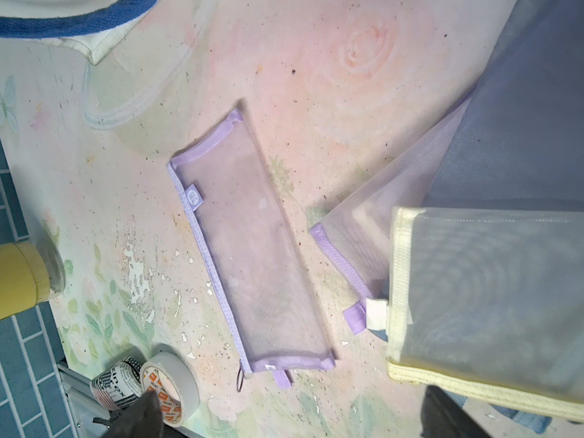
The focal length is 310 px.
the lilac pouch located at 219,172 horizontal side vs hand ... left
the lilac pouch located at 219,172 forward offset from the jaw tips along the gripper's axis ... 0.23 m
